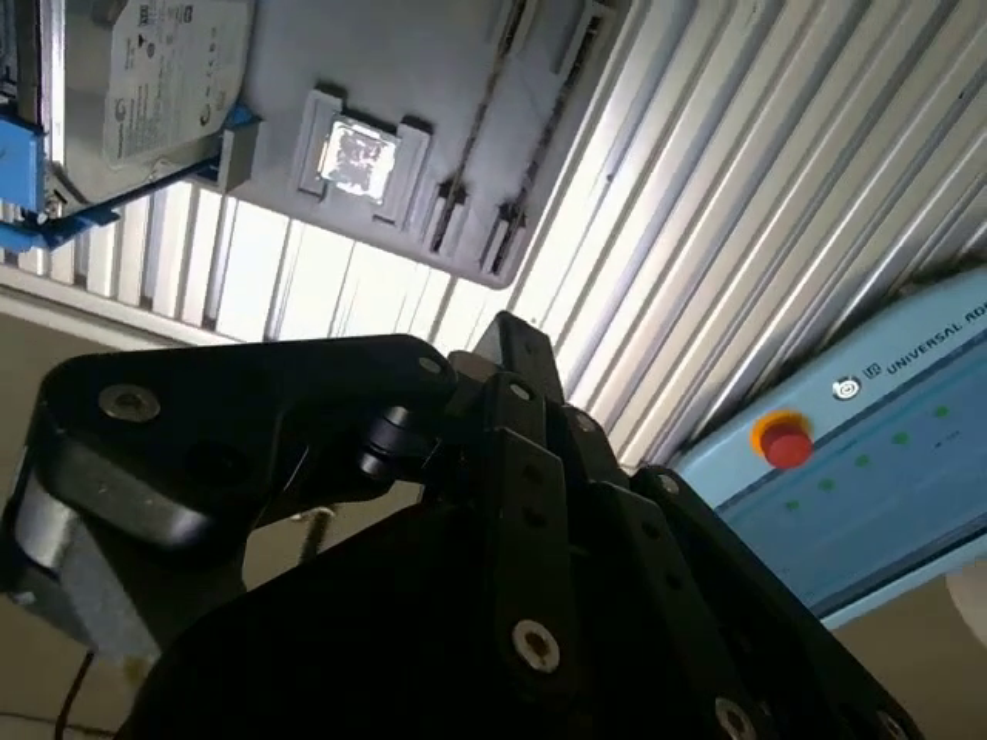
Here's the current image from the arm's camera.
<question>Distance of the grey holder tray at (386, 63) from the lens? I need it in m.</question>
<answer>0.308 meters.</answer>
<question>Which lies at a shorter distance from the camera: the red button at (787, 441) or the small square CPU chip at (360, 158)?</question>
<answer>The nearer one is the small square CPU chip.</answer>
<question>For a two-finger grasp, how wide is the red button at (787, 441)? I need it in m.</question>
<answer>Roughly 0.030 meters.</answer>
